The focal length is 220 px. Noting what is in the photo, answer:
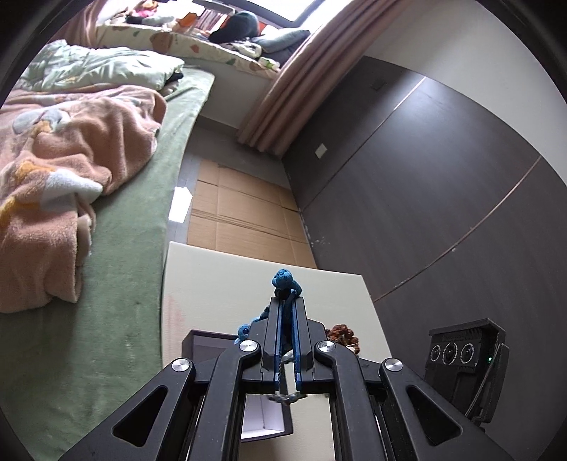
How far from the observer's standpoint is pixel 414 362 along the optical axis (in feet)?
2.01

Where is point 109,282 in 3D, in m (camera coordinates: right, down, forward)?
(-0.212, 0.044, 0.198)

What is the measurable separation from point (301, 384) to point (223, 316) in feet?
0.74

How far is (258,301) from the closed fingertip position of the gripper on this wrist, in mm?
198

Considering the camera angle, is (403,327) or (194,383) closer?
(194,383)

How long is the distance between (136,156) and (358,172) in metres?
1.01

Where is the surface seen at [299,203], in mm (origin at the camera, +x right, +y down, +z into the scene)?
(93, -290, 1439)

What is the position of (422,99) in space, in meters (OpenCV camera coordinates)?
(0.672, -0.718, 0.727)

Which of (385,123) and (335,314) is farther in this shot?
(385,123)

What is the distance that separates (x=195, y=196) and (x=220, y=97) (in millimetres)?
887

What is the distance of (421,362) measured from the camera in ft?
1.93

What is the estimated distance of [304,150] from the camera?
1513 millimetres

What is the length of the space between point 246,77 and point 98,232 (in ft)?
4.99

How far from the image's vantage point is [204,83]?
2.748 feet

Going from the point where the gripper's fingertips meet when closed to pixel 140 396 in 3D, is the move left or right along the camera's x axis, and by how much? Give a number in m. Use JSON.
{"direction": "left", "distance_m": 0.047}

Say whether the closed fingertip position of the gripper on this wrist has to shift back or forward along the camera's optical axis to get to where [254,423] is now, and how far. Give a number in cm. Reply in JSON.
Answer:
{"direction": "forward", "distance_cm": 6.4}

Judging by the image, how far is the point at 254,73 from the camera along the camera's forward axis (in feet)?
3.83

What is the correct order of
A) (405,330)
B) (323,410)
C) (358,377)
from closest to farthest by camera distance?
(358,377) → (323,410) → (405,330)

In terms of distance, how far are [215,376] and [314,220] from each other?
1.24 m

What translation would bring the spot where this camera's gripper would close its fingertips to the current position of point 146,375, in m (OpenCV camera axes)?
(-0.149, 0.104, 0.039)

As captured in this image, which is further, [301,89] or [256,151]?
[256,151]

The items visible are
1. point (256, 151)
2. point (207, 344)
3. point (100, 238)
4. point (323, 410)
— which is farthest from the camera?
point (256, 151)

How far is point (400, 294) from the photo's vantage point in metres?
0.74

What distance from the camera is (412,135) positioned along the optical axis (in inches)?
30.89

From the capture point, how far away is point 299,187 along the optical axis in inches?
57.75

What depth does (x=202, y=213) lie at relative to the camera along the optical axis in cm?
95.4

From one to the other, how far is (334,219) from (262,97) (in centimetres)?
99.9
